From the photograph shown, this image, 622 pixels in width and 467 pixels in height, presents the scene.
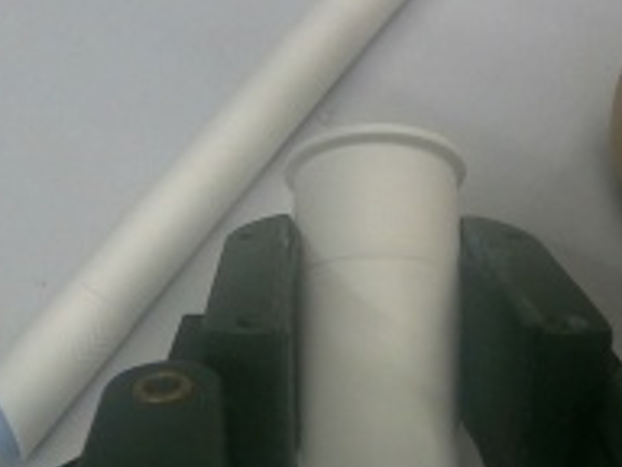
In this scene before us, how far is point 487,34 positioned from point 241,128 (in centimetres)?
5.6

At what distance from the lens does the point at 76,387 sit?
0.114m

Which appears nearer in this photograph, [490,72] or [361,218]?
[361,218]

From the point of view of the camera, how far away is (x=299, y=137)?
13.4cm

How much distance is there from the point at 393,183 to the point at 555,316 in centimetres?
2.4

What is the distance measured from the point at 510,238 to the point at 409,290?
0.060 ft

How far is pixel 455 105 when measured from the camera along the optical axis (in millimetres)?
135

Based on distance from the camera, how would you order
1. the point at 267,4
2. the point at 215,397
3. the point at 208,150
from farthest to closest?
the point at 267,4, the point at 208,150, the point at 215,397

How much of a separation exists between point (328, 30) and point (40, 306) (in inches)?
2.78

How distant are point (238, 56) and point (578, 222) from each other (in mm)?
73

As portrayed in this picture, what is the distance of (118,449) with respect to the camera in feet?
0.200

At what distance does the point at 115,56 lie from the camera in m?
0.146

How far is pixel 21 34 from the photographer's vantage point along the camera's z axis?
5.90 inches

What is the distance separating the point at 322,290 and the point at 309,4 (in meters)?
0.087

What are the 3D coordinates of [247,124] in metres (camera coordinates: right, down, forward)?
(-0.011, -0.018, 0.123)

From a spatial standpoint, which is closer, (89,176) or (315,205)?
(315,205)

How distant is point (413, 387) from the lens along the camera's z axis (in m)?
0.078

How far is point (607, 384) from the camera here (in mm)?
69

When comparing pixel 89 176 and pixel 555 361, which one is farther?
pixel 89 176

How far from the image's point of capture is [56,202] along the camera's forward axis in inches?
5.14

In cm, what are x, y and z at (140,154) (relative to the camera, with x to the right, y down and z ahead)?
(-3.2, -1.5, 13.4)

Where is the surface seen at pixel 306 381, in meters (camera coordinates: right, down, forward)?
(-0.001, 0.017, 0.080)

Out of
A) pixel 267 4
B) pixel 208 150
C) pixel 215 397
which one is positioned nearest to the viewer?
pixel 215 397
